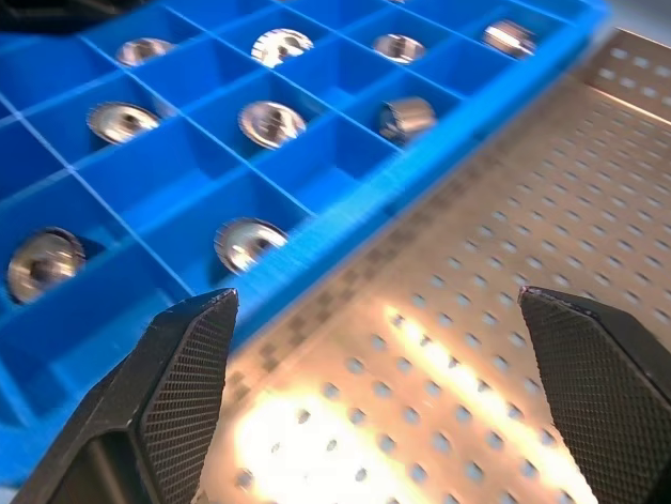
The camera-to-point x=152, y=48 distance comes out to 271mm.
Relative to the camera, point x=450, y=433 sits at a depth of 172mm.
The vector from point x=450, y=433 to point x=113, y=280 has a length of 151mm.
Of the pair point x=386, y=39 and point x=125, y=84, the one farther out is point x=386, y=39.
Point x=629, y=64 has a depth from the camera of 294mm.
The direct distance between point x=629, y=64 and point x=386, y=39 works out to 174mm.
